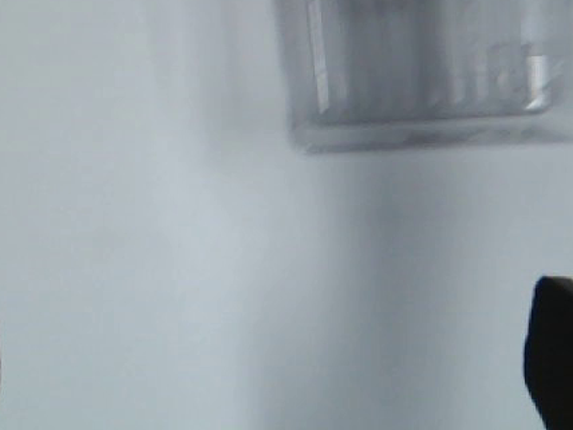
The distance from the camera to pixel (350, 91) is 32.2 cm.
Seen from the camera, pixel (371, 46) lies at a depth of 31.7 cm.
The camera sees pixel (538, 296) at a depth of 12.2 cm.
